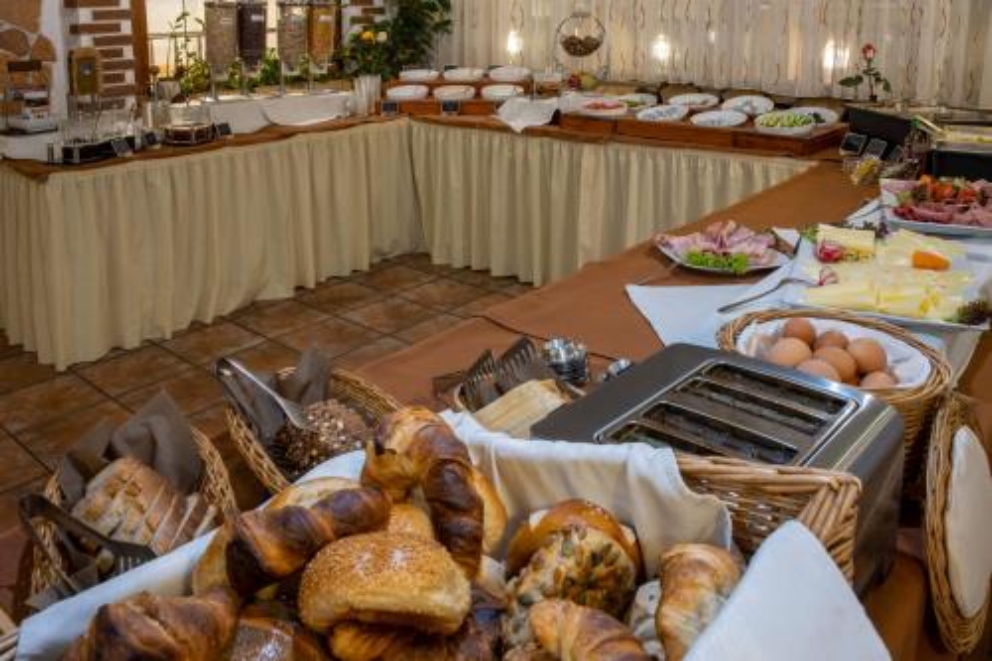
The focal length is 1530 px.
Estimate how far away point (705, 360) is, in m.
1.483
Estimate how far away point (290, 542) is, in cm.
107.9
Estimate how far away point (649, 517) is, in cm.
120.9
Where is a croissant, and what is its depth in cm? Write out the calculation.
Location: (159, 628)
Edge pixels: (66, 652), (237, 618)
Apparent span = √((237 − 66)² + (652 − 618)²) = 174 px
Real span ≈ 11.6 cm
Distance from the camera = focal length × real span ÷ apparent span = 1530 × 11.6 ÷ 174 = 102.0 cm
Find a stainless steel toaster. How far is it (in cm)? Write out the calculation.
Location: (754, 427)
Edge pixels: (604, 384), (901, 475)
Apparent span = √((901 − 604)² + (475 − 384)²) = 311 px
Real span ≈ 27.9 cm
Distance from the camera = focal length × real span ÷ apparent span = 1530 × 27.9 ÷ 311 = 137.3 cm
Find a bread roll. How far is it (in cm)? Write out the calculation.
Location: (385, 584)
Edge pixels: (300, 584), (469, 586)
Apparent span = √((469 − 300)² + (586 − 584)²) = 169 px
Real span ≈ 11.6 cm
Distance from the camera = focal length × real span ÷ apparent span = 1530 × 11.6 ÷ 169 = 105.0 cm
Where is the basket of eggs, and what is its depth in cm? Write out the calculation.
Location: (852, 362)
Edge pixels: (741, 316), (939, 403)
Apparent span = √((939 − 741)² + (403 − 316)²) = 216 px
Real span ≈ 23.2 cm
Distance from the camera = focal length × real span ÷ apparent span = 1530 × 23.2 ÷ 216 = 164.3 cm
